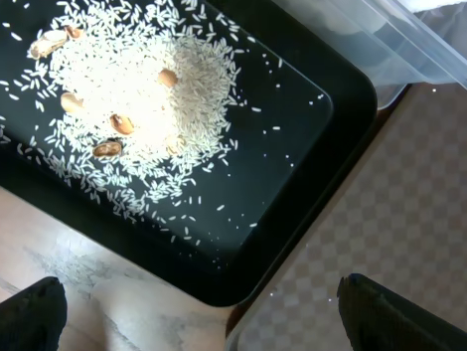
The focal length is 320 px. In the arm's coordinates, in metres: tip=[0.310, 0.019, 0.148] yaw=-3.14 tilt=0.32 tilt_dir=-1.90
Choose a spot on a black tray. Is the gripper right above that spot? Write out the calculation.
Black tray: pixel (219, 268)
Where the gripper would land: (176, 192)
Offset right in the image ≈ 0.035 m
Offset up in the image ≈ -0.063 m
Image right, in the arm's axes = (cos(yaw), sin(yaw)) = (cos(-3.14), sin(-3.14)) = (-1.000, -0.002)
Image up, in the arm's axes = (-sin(yaw), cos(yaw)) = (0.002, -1.000)
Move = offset right · image right + offset up · image up = 0.035 · (-1.000, -0.002) + (-0.063) · (0.002, -1.000) = (-0.035, 0.063) m
New position = tip + move = (0.310, 0.019) + (-0.035, 0.063) = (0.275, 0.082) m
Length of the move = √((-0.035)² + 0.063²) = 0.072 m
Lined up (within 0.02 m)? 0.072 ≥ 0.02, so no
